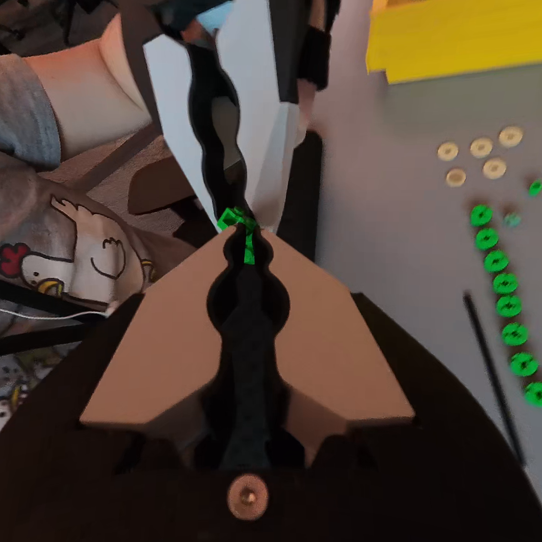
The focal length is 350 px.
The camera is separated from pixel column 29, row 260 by 30.3 centimetres.
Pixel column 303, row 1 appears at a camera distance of 12.0 centimetres.
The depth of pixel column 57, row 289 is 31.5 centimetres.
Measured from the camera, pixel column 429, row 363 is 7.8 centimetres away.
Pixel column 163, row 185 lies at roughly 59.5 centimetres from the camera.
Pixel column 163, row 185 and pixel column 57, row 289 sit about 32.7 centimetres from each other.
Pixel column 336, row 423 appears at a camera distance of 6.6 centimetres.
